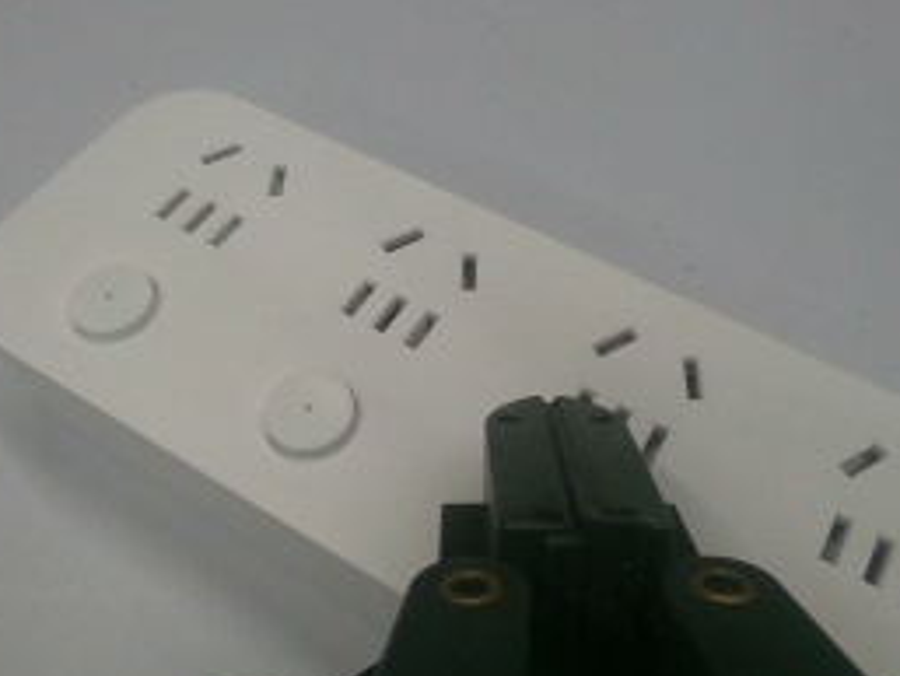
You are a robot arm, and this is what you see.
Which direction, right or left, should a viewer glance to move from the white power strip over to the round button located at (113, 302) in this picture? left
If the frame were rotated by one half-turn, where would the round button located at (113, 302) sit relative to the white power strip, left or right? right
